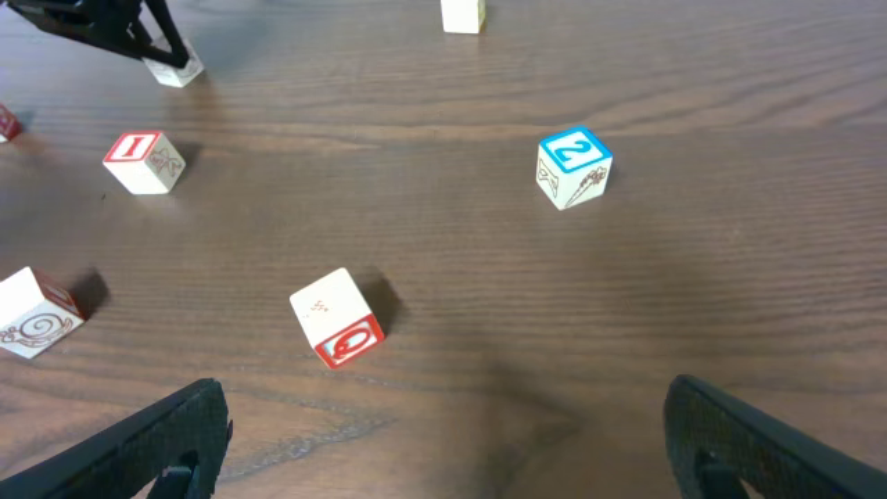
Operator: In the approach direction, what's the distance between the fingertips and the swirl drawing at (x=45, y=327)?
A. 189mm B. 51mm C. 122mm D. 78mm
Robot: C. 122mm
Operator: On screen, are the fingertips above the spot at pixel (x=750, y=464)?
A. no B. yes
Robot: B. yes
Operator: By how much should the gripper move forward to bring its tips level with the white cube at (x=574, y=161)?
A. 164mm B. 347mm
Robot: A. 164mm
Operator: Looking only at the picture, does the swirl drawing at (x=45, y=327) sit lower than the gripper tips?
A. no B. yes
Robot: A. no
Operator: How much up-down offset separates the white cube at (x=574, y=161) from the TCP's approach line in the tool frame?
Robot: 14mm up
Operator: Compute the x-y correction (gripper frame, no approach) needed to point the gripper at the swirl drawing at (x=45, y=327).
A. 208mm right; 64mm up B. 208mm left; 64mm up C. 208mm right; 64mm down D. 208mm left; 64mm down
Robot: D. 208mm left; 64mm down
